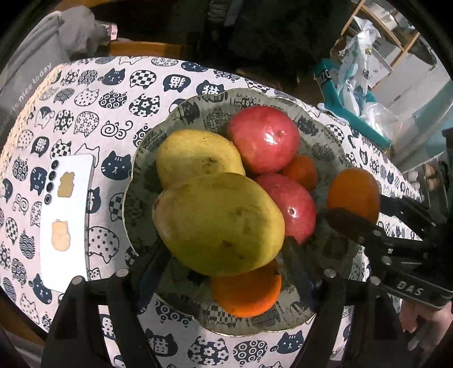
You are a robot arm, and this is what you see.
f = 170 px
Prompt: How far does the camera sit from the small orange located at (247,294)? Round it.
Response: ~11cm

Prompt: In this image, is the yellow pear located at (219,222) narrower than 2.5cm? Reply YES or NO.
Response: NO

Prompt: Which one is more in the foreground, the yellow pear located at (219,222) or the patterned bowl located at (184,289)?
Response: the yellow pear

